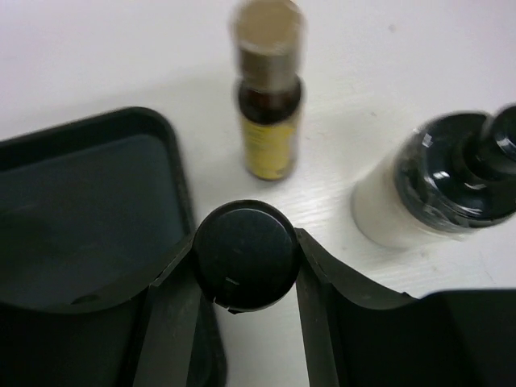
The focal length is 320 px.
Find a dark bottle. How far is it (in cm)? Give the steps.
Pixel: (247, 254)
Endpoints: (227, 203), (265, 307)
Size in the image = sqrt((265 - 227)^2 + (307 - 203)^2) = 111 px
Physical size ≈ 4.3 cm
Distance from the camera = focal length * physical size / size in the image = 320 * 4.3 / 111 = 12.4 cm
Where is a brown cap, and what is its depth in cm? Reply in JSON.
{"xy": [268, 44], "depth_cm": 11.7}
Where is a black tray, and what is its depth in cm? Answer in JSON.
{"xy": [81, 202], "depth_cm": 26.6}
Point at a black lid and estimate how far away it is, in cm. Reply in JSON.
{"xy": [434, 193], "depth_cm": 14.4}
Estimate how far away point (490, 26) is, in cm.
28.8
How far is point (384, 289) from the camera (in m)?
0.08
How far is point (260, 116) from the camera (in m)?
0.16
